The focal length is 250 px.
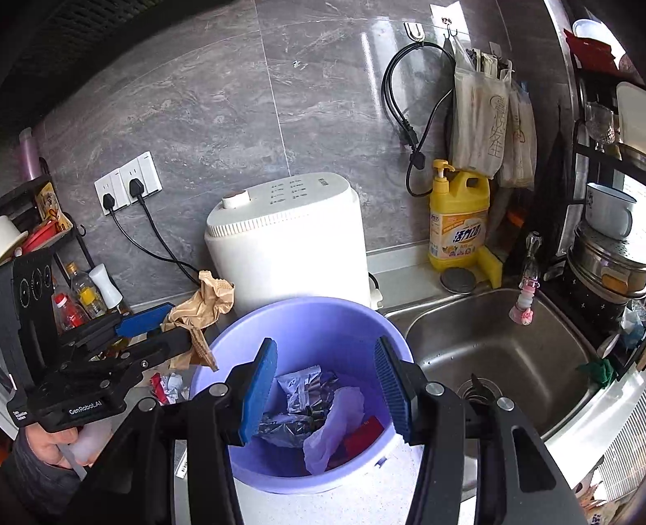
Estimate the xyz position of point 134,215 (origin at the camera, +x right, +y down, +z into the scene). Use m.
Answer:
(-0.413, -0.109, 0.433)

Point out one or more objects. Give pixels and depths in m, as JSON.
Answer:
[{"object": "purple basin", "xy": [307, 324], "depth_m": 0.278}, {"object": "white appliance", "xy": [291, 246], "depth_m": 0.265}, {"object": "sink", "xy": [500, 344], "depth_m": 0.471}, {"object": "red packet", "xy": [363, 437], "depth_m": 0.208}]

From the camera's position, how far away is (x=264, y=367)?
9.0 centimetres

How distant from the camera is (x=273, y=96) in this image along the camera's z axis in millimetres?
376

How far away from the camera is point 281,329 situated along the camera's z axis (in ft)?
0.902

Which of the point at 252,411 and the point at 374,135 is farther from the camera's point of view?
the point at 374,135

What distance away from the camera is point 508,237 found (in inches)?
19.71

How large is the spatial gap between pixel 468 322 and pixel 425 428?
1.672 feet

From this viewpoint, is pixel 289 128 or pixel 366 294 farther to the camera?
pixel 289 128

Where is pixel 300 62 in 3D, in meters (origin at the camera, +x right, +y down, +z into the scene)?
(-0.040, -0.363, 0.349)

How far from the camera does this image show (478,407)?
0.203ft

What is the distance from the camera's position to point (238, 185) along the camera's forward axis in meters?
0.450

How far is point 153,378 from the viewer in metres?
0.315

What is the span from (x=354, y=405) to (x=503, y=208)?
1.821 feet

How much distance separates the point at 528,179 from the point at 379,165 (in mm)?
345

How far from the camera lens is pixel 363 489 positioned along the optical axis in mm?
202

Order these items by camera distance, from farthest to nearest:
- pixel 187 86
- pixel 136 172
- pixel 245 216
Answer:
pixel 136 172
pixel 187 86
pixel 245 216

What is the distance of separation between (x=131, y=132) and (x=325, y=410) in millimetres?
591
